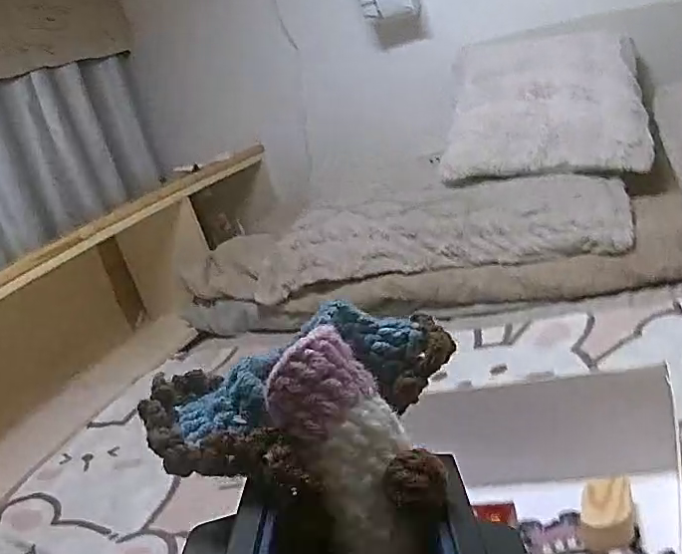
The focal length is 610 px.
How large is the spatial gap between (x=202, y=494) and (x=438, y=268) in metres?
0.521

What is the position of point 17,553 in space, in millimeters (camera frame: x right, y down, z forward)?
(-420, 347, 653)

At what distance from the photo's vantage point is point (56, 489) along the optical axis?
2.564 ft

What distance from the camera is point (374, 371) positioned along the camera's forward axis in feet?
0.392

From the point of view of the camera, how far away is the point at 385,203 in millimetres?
1116

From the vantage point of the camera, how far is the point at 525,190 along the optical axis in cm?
103.0

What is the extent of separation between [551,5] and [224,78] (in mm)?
827

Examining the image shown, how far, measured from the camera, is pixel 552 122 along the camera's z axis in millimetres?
1019

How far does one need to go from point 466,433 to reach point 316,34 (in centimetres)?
110.9

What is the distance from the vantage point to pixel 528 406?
20.78 inches

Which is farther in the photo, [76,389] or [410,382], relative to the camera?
[76,389]

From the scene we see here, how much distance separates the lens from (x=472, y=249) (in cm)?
99.0

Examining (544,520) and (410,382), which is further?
(544,520)

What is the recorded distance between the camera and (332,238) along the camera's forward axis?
109.3 centimetres

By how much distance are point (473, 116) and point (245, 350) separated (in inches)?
23.62

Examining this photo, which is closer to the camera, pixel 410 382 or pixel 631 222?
pixel 410 382

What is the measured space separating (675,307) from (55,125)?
134.0 cm

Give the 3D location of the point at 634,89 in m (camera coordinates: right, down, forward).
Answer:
(0.533, -0.351, 0.999)

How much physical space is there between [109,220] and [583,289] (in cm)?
82.3

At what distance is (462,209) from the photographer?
104.2 centimetres

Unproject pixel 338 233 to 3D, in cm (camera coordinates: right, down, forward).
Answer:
(-0.5, -7.7, 109.5)

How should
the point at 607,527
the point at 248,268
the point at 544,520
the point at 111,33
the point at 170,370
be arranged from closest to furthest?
the point at 607,527, the point at 544,520, the point at 170,370, the point at 248,268, the point at 111,33

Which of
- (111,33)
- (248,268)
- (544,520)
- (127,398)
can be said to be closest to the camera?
(544,520)
